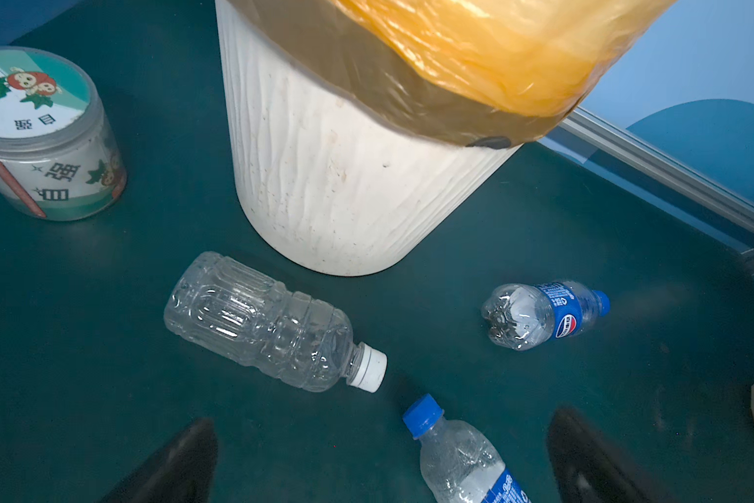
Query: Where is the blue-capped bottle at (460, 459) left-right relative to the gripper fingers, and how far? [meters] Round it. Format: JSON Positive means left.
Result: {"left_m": -0.06}
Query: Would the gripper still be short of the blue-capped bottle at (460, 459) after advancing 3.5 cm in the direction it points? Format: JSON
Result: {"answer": true}
